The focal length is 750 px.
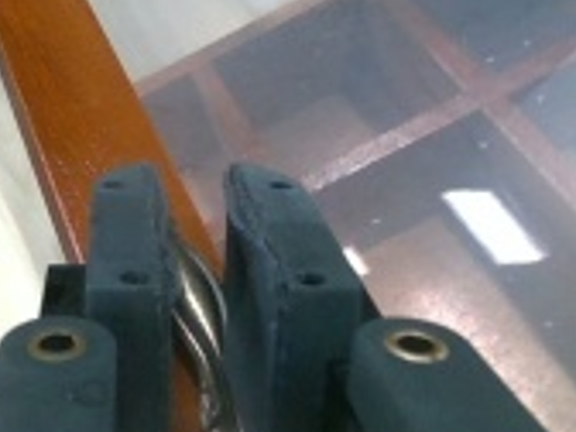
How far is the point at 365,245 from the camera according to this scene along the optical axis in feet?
0.554

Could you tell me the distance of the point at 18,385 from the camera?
0.061m

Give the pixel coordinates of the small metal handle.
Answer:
(224, 416)

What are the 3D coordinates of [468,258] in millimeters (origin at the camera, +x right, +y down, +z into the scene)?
(37, 9, 171)

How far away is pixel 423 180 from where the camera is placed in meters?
0.181

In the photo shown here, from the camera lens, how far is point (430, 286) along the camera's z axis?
0.536 feet

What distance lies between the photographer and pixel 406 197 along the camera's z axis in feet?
0.581

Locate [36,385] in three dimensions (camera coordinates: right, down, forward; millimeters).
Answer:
(-22, 15, 62)

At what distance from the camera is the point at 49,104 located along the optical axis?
155mm

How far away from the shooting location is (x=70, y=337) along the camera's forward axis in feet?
0.226

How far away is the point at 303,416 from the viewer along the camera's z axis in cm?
8.3
